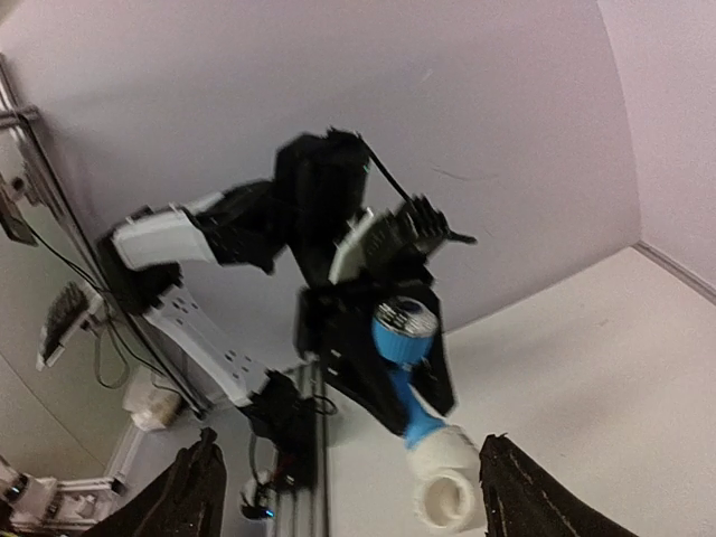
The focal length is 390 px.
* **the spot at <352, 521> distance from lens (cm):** 45.7
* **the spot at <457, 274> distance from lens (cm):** 70.1
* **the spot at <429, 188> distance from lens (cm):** 63.0
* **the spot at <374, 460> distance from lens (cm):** 54.3
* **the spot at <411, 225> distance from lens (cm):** 19.6
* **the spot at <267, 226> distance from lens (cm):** 32.6
